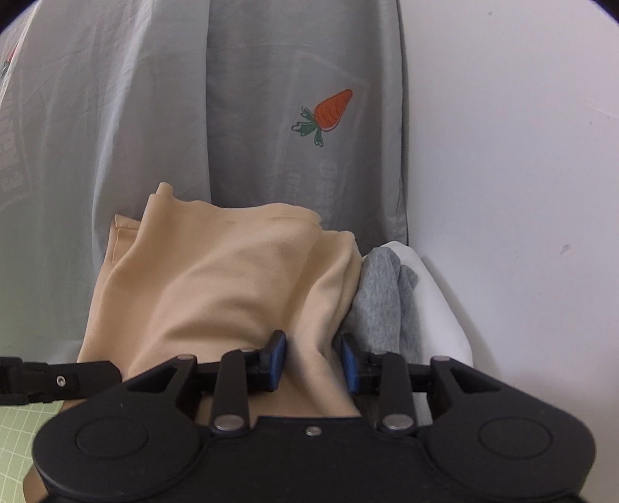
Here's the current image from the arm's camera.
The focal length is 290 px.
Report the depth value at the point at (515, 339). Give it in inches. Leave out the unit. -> 5.7
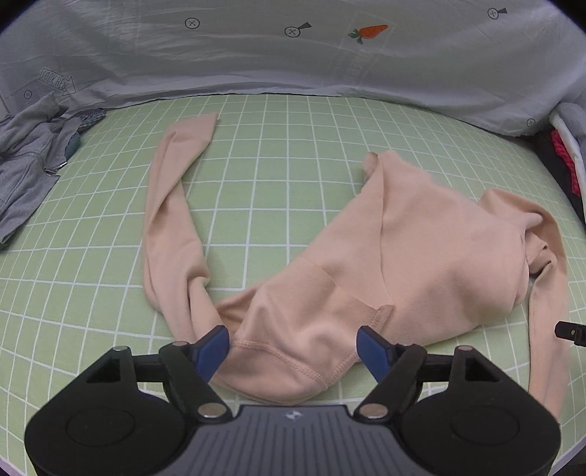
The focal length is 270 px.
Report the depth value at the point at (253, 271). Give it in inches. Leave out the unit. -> 9.8
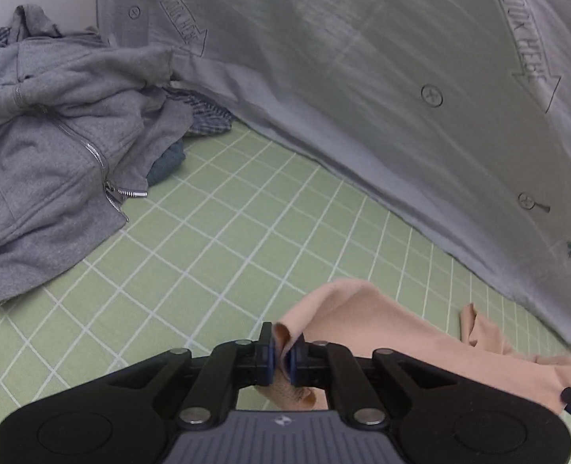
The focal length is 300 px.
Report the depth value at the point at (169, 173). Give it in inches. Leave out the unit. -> 12.8
